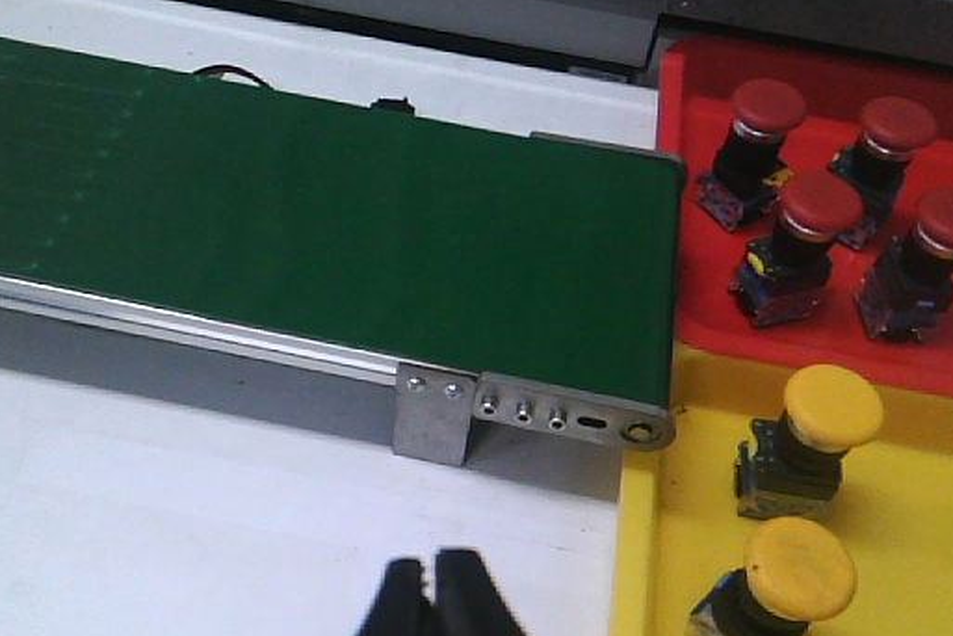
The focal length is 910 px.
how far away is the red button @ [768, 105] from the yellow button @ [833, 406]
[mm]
About 184mm.
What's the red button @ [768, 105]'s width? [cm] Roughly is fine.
Somewhere near 4cm.
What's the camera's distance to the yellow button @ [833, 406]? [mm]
That's 361mm.
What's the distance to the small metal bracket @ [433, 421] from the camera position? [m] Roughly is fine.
Looks like 0.40m.
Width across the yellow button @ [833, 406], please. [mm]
Best guess: 36mm.
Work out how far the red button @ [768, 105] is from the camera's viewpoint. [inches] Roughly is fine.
18in, roughly.
